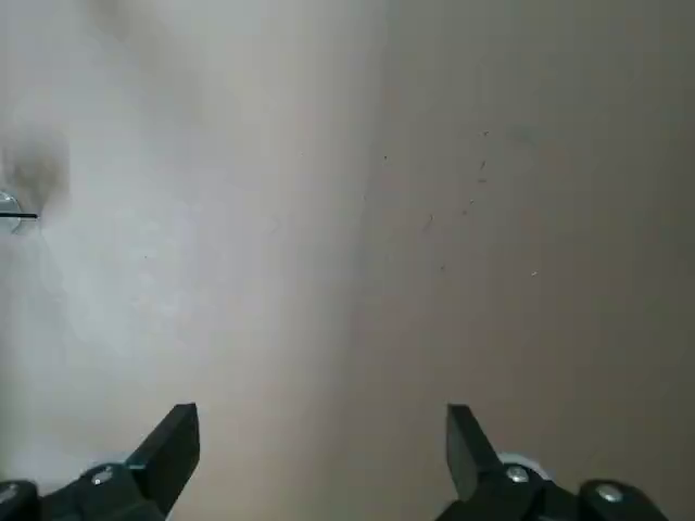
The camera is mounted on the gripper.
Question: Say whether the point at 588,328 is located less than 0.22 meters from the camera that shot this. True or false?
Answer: False

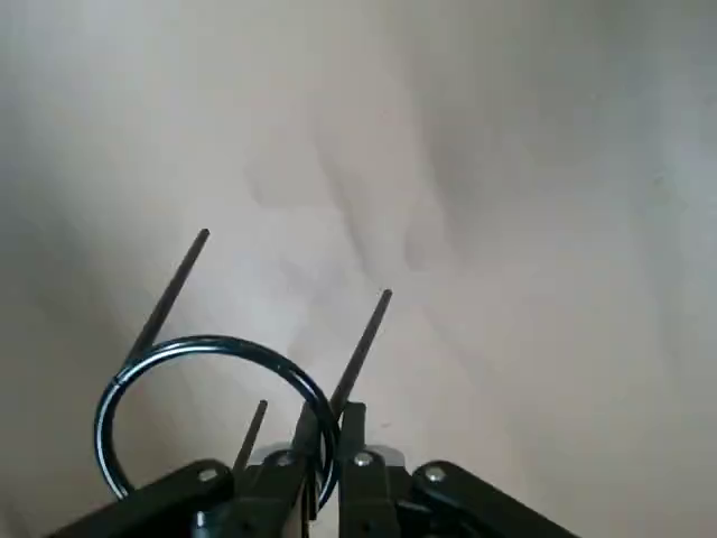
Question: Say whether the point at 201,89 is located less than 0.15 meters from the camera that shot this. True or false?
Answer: False

